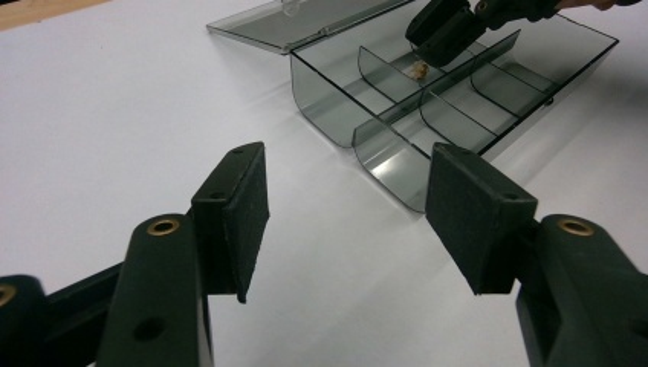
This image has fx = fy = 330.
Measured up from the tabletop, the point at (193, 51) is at 0.0 in.
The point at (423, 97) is 0.9 in above the tabletop.
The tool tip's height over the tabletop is 3.0 in.
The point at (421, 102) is 0.7 in above the tabletop.
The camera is 6.3 in above the tabletop.
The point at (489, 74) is 0.8 in above the tabletop.
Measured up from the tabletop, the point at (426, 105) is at 0.7 in.
